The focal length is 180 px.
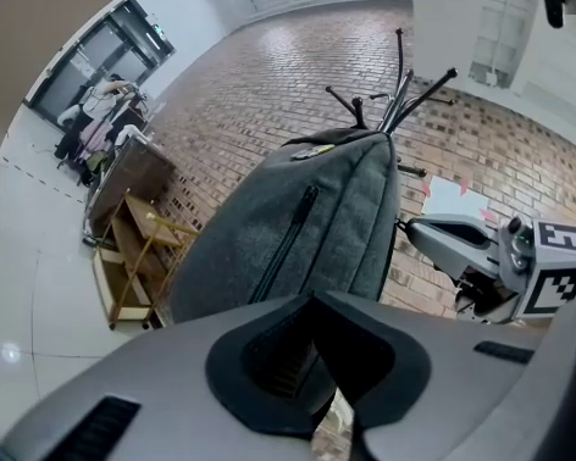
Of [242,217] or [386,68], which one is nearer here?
[242,217]

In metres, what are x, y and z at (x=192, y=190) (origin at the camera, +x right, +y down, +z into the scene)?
(-0.742, -0.288, 1.325)

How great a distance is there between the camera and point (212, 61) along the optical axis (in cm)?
240.7

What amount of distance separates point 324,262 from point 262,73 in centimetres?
215.4

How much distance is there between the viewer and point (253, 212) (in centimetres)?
21.5

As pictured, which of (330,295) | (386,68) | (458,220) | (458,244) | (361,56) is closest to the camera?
(330,295)

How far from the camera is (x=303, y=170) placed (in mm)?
210

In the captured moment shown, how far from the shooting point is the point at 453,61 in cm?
55.9

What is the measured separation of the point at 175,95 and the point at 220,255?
3803mm

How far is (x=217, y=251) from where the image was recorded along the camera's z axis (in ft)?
0.70

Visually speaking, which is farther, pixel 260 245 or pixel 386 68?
pixel 386 68

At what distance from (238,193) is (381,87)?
4.279 ft

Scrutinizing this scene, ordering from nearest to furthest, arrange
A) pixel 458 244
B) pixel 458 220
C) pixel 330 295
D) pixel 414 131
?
pixel 330 295 < pixel 458 244 < pixel 458 220 < pixel 414 131

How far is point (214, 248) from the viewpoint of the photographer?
0.22 m

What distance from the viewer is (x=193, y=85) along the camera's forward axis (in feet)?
7.35

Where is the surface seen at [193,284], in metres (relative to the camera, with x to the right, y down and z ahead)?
(-0.114, 0.067, 0.212)

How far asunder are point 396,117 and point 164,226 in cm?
139.9

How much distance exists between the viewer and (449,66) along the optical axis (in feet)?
1.97

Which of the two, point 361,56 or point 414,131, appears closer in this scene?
point 414,131

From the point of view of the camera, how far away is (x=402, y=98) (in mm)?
360

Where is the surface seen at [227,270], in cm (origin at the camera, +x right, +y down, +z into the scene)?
(-6.5, 4.3, 19.7)

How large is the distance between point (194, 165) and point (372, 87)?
4.967 feet

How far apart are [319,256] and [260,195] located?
10.5 cm
